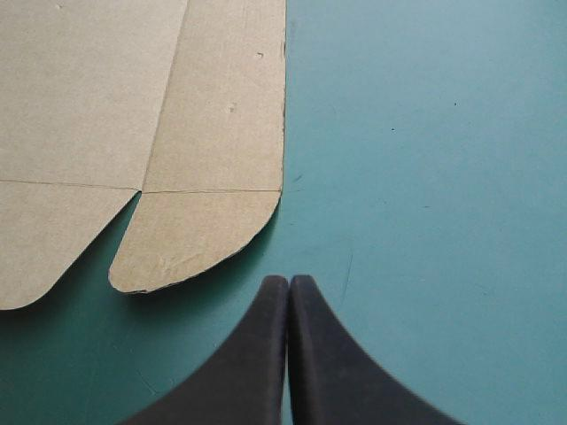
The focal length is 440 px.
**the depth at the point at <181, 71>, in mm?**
That's 377 millimetres.

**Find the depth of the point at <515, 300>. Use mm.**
Its depth is about 245 millimetres.

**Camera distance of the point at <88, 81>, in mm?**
370 millimetres.

